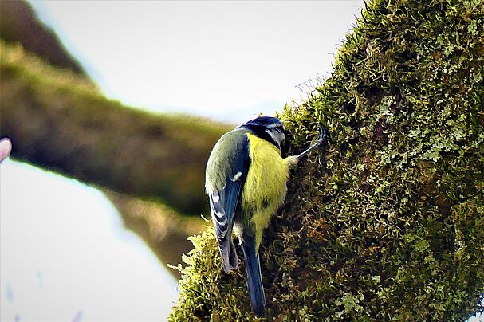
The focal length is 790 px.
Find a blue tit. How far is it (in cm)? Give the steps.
Location: (248, 193)
Opposite edges: (254, 312), (256, 118)
Apparent span = √((256 - 254)² + (312 - 118)²) = 194 px
Real span ≈ 10.3 cm
Distance = focal length · real span / apparent span = 790 · 10.3 / 194 = 41.9 cm
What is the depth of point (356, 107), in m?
0.369
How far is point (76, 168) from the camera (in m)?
0.446
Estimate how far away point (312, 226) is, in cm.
36.5
